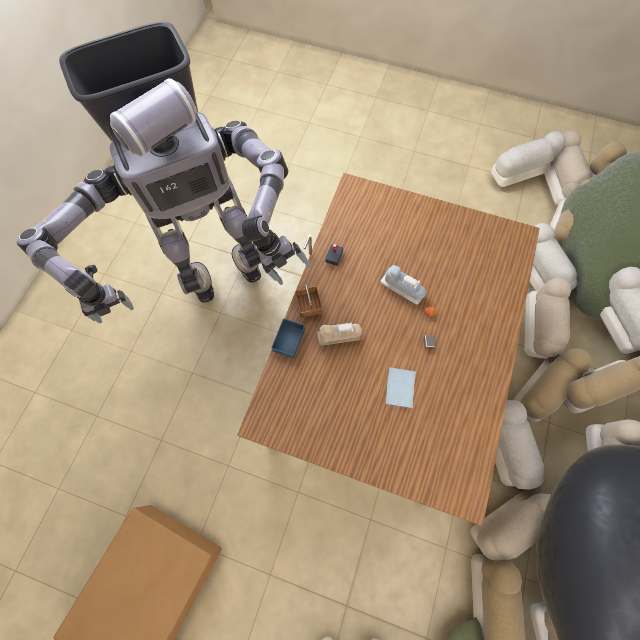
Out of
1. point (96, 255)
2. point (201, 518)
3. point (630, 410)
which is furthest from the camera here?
point (96, 255)

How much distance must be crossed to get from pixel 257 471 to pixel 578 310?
2.028m

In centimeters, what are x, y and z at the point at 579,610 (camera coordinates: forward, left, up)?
(145.2, -90.2, -101.0)

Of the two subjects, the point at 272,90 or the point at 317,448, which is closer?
the point at 317,448

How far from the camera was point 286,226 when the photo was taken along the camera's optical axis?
263.5 cm

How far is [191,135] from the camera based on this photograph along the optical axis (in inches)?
55.68

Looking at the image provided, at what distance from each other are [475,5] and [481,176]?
102.1 cm

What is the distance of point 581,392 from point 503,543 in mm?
761

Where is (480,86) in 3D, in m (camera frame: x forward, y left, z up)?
(3.049, -1.171, 1.704)

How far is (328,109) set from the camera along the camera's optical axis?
2.975 m

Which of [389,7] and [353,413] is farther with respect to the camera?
[389,7]

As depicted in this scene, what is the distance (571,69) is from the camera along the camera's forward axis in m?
2.739

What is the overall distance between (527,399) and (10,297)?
2848 millimetres

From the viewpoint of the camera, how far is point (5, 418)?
2.217m

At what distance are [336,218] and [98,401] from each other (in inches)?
62.91

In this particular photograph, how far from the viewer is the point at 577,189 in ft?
7.908

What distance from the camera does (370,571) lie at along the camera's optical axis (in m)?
1.971

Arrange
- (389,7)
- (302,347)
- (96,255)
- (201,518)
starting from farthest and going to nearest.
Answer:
(389,7)
(96,255)
(201,518)
(302,347)

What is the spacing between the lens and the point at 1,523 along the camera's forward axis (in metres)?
2.041

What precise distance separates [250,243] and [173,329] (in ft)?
2.453

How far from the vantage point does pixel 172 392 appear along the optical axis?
7.435 feet

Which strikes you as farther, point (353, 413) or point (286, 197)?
point (286, 197)

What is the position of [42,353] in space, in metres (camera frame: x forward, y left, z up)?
(2.342, 1.556, -0.188)
